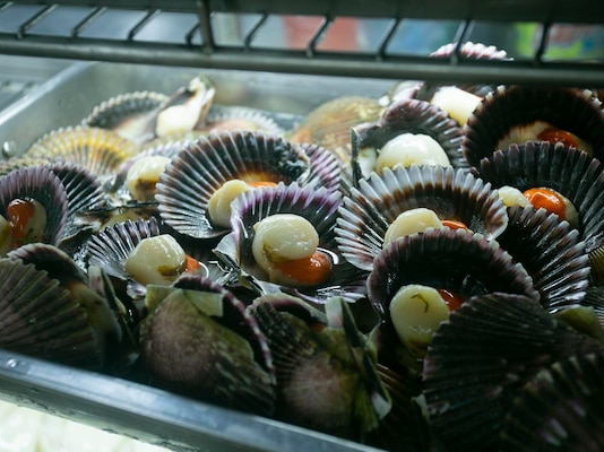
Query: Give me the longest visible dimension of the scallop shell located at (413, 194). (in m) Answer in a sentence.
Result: Judging from the image, the scallop shell located at (413, 194) is about 0.080 metres long.
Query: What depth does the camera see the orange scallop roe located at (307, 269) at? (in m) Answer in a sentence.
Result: The camera sees the orange scallop roe located at (307, 269) at a depth of 0.464 metres.
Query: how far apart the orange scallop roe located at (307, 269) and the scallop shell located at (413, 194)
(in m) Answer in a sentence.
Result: The 3D distance between the orange scallop roe located at (307, 269) and the scallop shell located at (413, 194) comes to 0.067 metres.
